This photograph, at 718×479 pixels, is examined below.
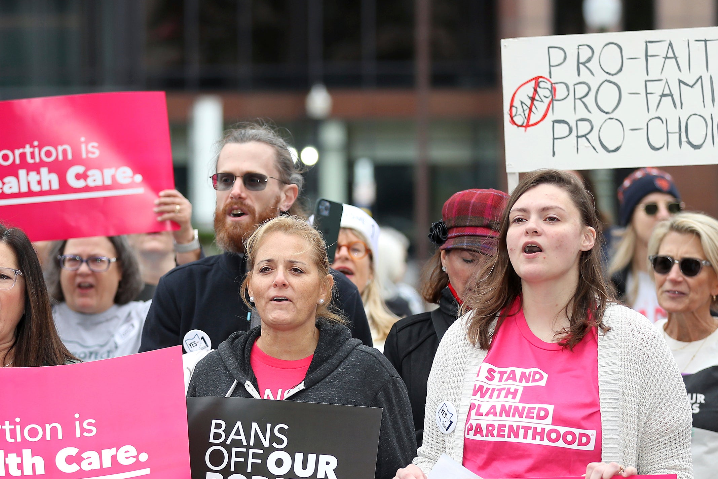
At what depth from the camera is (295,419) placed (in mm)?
7627

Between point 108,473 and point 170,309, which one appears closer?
point 108,473

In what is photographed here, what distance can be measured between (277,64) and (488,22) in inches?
245

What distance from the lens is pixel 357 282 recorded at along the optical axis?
1245 centimetres

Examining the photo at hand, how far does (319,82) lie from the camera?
70.4m

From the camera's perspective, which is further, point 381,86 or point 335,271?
point 381,86

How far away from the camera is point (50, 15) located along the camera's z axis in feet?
227

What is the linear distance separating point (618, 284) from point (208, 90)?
57.9 meters

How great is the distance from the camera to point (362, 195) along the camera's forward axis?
170 feet

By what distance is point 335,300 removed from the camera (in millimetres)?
8921

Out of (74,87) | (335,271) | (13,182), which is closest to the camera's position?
(335,271)

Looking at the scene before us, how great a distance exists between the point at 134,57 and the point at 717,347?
61335 millimetres

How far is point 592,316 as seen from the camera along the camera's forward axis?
7085 mm

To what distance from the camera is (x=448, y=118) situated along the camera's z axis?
7249 centimetres

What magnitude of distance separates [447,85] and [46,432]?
65.1 meters

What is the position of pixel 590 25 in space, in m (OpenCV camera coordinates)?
(5.33, -4.93, 57.57)

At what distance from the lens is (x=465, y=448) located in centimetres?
711

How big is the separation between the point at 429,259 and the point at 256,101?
61923 mm

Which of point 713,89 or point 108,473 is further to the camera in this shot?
point 713,89

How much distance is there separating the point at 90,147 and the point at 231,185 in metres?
1.58

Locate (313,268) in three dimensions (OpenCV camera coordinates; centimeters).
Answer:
(-14, 9, 785)

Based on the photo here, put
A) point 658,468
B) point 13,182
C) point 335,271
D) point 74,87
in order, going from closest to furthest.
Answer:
point 658,468 → point 335,271 → point 13,182 → point 74,87

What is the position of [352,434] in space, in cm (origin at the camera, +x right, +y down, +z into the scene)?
(-2, 59, 757)
